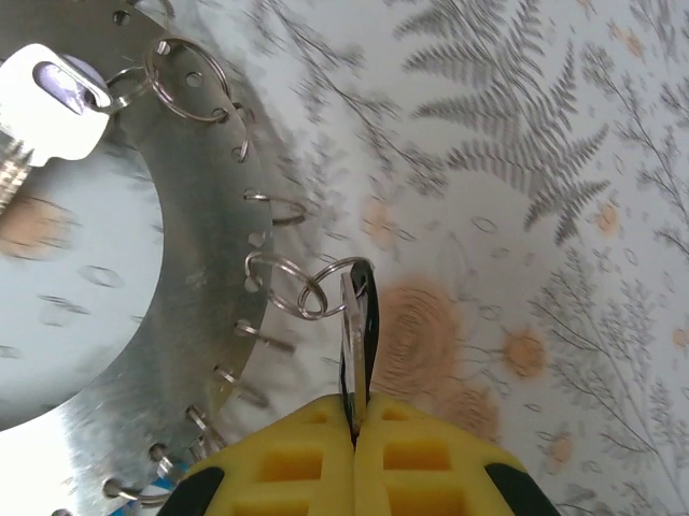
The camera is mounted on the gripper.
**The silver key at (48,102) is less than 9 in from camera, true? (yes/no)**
yes

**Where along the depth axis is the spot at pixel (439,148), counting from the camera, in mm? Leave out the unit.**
160

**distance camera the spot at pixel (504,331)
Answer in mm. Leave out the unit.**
167

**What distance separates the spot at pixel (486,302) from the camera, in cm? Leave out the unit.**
16.4

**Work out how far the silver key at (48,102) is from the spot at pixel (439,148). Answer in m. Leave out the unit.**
0.123

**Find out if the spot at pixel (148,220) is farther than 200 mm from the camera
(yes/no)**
no

